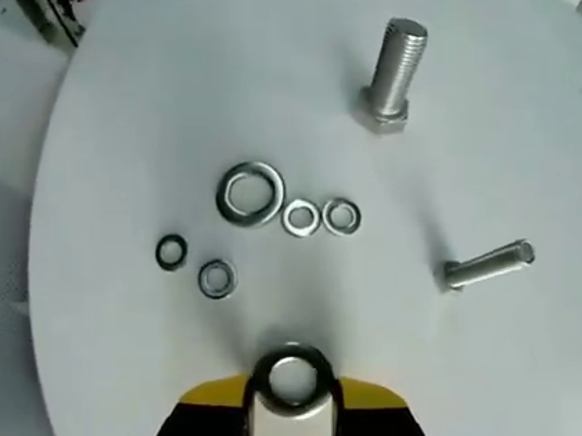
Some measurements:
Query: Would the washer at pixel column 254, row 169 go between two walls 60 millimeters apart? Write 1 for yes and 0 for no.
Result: 1
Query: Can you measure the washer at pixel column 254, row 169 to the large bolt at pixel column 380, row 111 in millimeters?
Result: Somewhere around 74 millimeters.
